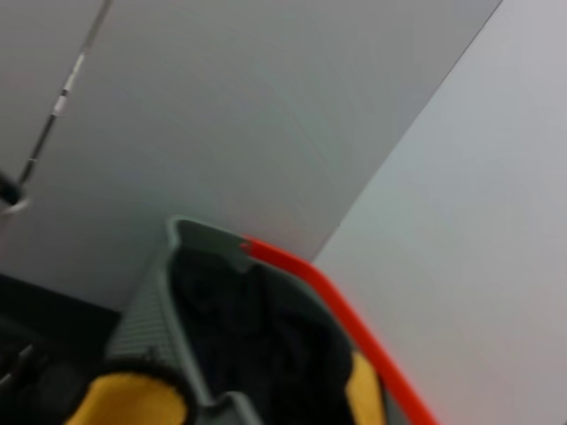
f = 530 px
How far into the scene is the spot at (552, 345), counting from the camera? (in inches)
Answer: 20.2 in
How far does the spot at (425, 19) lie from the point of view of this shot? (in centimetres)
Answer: 67.4 cm
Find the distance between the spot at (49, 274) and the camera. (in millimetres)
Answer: 685 mm
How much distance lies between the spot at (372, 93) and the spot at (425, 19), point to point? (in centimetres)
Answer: 10.9 cm
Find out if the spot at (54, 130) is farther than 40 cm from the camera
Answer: yes
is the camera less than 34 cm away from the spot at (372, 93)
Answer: no
